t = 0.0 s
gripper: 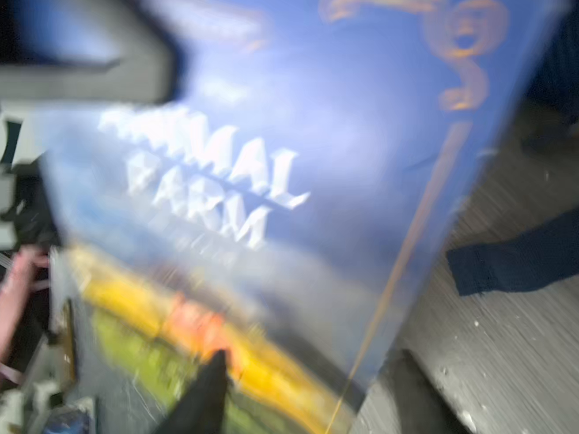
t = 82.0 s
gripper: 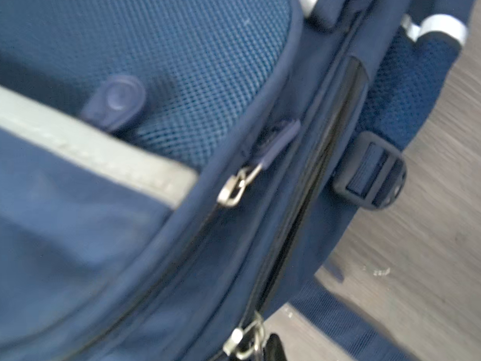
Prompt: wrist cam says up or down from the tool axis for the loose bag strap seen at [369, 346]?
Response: down

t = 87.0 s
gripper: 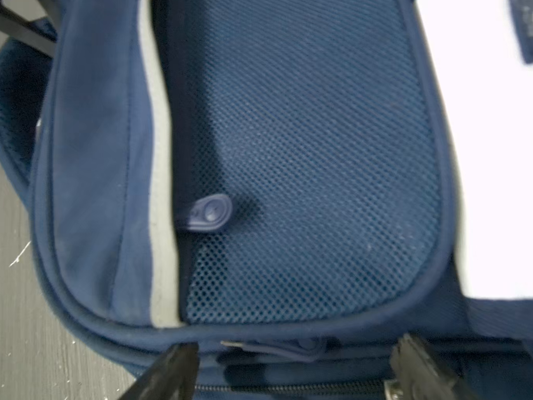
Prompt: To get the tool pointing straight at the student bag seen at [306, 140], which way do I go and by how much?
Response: right by 0.2 cm / up by 6.0 cm

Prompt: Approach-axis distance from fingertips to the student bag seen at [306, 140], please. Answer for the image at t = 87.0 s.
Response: 3.2 cm

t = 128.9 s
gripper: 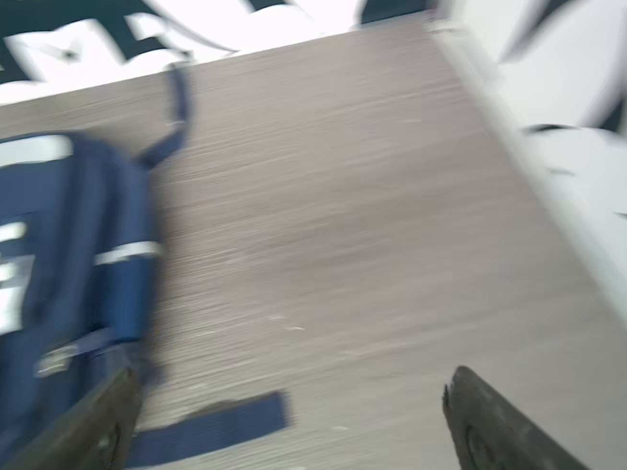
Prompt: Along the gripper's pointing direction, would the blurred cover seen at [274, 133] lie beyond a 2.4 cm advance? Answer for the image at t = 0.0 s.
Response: no

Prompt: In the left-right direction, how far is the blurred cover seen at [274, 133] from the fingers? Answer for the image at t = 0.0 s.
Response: left by 0.9 cm

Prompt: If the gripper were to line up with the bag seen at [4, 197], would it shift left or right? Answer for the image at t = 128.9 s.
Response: left

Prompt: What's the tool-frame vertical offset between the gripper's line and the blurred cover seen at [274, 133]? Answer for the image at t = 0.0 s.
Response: up by 6.7 cm

